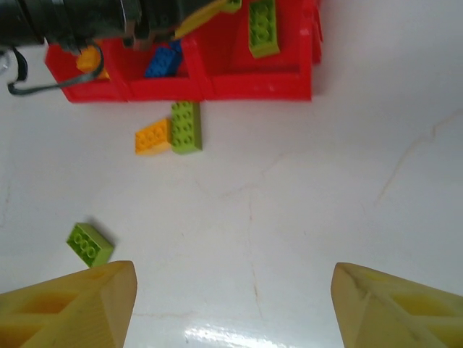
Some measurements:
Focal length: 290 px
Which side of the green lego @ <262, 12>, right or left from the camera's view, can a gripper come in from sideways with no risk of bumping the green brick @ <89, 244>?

right

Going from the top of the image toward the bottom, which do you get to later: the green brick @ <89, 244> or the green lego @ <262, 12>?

the green brick

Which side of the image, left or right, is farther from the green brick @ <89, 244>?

right

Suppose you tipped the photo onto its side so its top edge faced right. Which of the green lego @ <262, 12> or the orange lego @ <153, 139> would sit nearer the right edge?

the green lego

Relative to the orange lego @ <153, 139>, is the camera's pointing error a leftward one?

no

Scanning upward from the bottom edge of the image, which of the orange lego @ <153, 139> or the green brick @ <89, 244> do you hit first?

the green brick

